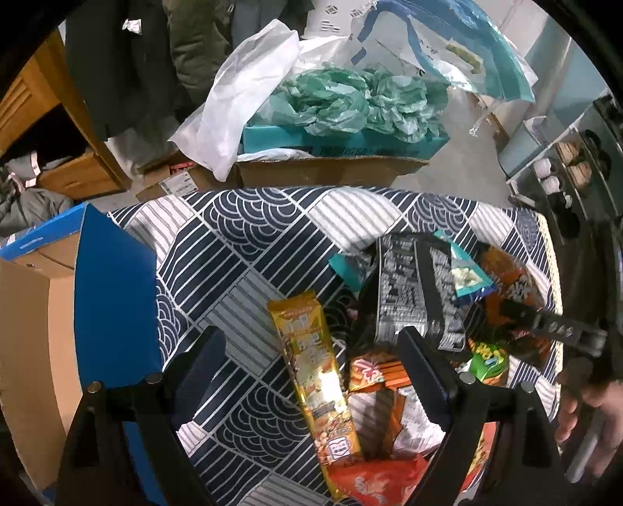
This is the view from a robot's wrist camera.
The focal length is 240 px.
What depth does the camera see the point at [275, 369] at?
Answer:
Looks like 7.6 inches.
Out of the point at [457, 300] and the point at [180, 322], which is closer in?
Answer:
Going with the point at [457, 300].
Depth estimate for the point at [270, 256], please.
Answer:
Close to 8.5 inches.
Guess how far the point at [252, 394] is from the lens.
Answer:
It's roughly 7.1 inches from the lens.
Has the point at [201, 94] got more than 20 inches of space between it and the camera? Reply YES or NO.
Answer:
NO
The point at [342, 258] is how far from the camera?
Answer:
The point at [342, 258] sits about 8.3 inches away.
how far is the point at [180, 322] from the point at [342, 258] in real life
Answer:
6.1 inches
